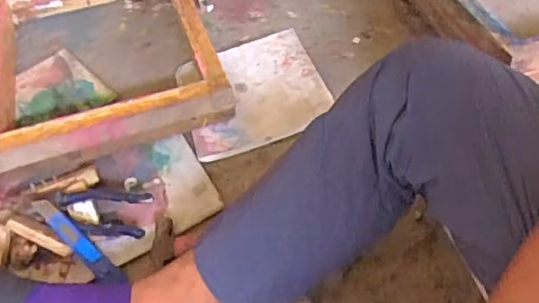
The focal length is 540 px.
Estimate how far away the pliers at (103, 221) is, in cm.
71.3
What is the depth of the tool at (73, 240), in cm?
67.8
